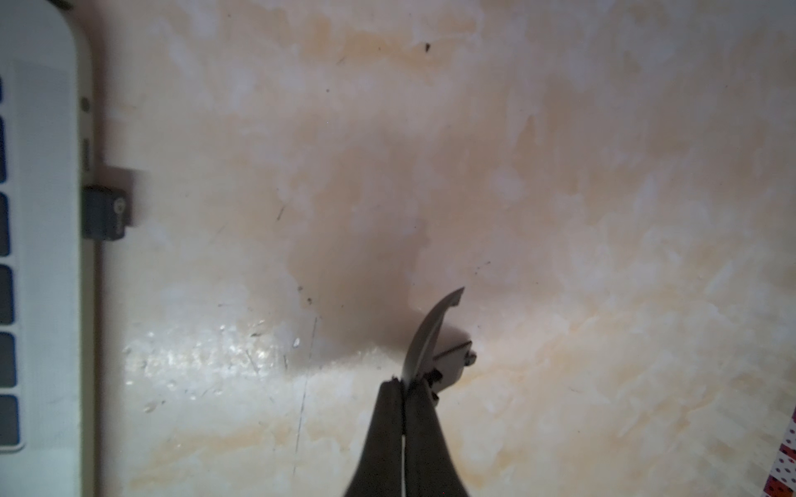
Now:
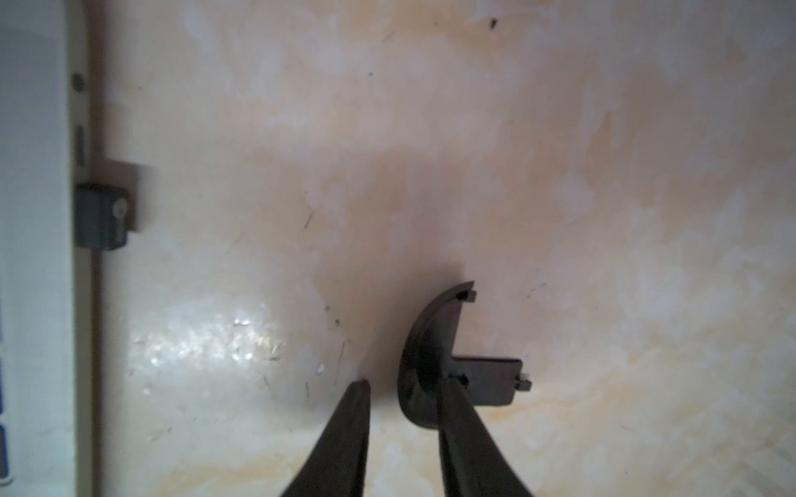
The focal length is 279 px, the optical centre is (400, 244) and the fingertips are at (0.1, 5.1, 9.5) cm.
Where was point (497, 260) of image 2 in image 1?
[446, 242]
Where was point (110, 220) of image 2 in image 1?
[111, 215]
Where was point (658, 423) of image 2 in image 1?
[603, 385]
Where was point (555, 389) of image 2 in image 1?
[507, 356]
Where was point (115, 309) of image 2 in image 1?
[114, 294]
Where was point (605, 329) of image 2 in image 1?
[546, 300]
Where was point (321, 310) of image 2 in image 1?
[295, 290]
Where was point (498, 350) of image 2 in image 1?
[451, 322]
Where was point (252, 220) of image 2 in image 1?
[232, 214]
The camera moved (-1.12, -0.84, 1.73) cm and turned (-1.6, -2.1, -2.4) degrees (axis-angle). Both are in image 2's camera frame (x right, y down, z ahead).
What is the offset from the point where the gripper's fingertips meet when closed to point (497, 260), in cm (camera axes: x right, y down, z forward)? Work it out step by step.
In image 1: (446, 242)
Lens distortion: small
With the camera's turn undone = (446, 242) rotated by (1.6, 2.1, 2.4) degrees = (457, 236)
Shift in x = 457 − 497 = -40 px
Pixels from centre = 457 − 400 = 57 px
Depth = (focal length × move right − pixels from centre × move ahead) ÷ shift = (279 × (-1.12) − 57 × 1.73) ÷ (-40) = (-312.48 − 98.61) ÷ (-40) = -411.09 ÷ (-40) = 10.3 cm
Right of the camera = (x − centre x) × depth ÷ focal length = (497 − 400) × 10.3 ÷ 279 = 3.6 cm
Down from the camera = (y − centre y) × depth ÷ focal length = (260 − 244) × 10.3 ÷ 279 = 0.6 cm
From the fingertips = (right, down, depth) − fingertips = (3.6, 0.6, 10.3) − (0.1, 5.1, 9.5) = (3.5, -4.5, 0.8) cm
Is that point where the fingertips would close? no
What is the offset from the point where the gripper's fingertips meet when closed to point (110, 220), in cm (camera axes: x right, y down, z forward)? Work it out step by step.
In image 1: (111, 215)
Lens distortion: small
With the camera's turn undone = (111, 215) rotated by (1.6, 2.1, 2.4) degrees = (132, 197)
Shift in y = 197 − 220 = -23 px
Pixels from centre = 197 − 244 = -47 px
Depth = (focal length × move down − pixels from centre × move ahead) ÷ shift = (279 × (-0.84) − (-47) × 1.73) ÷ (-23) = (-234.36 − (-81.31)) ÷ (-23) = -153.05 ÷ (-23) = 6.7 cm
Right of the camera = (x − centre x) × depth ÷ focal length = (110 − 400) × 6.7 ÷ 279 = -7.0 cm
Down from the camera = (y − centre y) × depth ÷ focal length = (220 − 244) × 6.7 ÷ 279 = -0.6 cm
From the fingertips = (right, down, depth) − fingertips = (-7.0, -0.6, 6.7) − (0.1, 5.1, 9.5) = (-7.1, -5.7, -2.8) cm
Is that point where the fingertips would close? no
